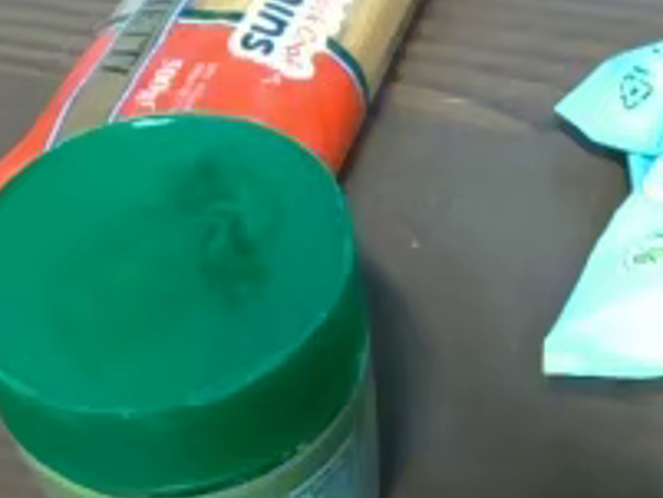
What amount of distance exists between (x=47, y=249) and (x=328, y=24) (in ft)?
0.46

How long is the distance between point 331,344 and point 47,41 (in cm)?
22.2

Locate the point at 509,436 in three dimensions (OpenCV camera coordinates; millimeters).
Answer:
(41, 43, 241)

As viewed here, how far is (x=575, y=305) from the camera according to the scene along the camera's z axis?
23.2 cm

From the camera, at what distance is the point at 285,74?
27.8 centimetres

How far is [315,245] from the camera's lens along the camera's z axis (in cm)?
17.3

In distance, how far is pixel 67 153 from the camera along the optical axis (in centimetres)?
19.0

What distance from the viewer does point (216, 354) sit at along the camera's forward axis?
16.0 centimetres

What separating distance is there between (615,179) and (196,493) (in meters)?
0.17

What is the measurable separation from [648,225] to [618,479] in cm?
5.6

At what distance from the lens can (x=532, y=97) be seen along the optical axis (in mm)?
317

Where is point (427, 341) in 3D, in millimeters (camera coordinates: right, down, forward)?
(24, 23, 261)

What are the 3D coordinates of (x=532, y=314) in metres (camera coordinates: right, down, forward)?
(0.050, 0.016, 0.263)

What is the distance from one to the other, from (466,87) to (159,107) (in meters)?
0.10

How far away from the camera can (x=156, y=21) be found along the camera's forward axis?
0.30 m

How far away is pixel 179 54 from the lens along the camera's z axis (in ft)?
0.94

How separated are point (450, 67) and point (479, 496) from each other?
5.79 inches

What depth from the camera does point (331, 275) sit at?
0.17 m
